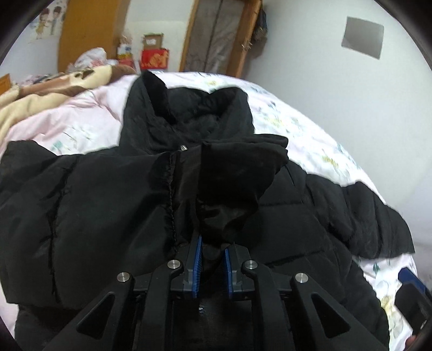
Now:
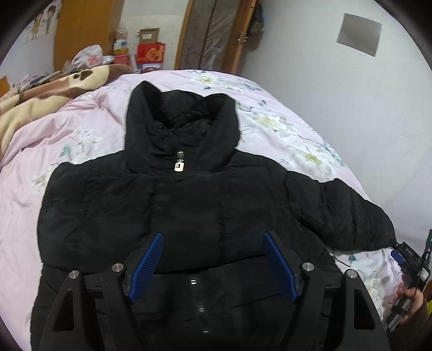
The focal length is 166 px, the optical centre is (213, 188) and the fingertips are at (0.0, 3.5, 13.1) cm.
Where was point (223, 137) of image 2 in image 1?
[235, 132]
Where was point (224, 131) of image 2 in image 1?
[235, 126]
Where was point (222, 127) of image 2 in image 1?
[233, 121]
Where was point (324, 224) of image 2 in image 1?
[354, 231]
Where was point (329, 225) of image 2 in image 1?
[358, 232]
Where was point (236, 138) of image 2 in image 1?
[250, 132]
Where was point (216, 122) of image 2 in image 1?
[226, 117]
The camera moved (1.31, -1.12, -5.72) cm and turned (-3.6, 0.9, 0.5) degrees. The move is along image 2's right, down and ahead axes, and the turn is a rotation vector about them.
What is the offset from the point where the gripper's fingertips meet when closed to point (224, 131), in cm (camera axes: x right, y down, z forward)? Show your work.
Same point in image 1: (235, 126)
Lens distortion: too large to triangulate
Depth by eye ≈ 32.7 cm
Right of the camera ≈ 2.2 cm
Down from the camera ≈ -11.6 cm
From the fingertips = (right, down, depth) − fingertips = (2.2, -11.6, 32.7) − (0.0, 3.5, 13.1) = (2.2, -15.1, 19.6) cm
If I closed now, would that point be between the fingertips? no
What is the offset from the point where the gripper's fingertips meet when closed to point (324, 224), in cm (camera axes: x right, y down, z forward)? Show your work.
Same point in image 1: (354, 231)
Lens distortion: too large to triangulate
Depth by eye ≈ 25.2 cm
Right of the camera ≈ 20.7 cm
Down from the camera ≈ 6.7 cm
From the fingertips = (right, down, depth) − fingertips = (20.7, 6.7, 25.2) − (0.0, 3.5, 13.1) = (20.7, 3.2, 12.1) cm
If I closed now, would that point be between the fingertips? no
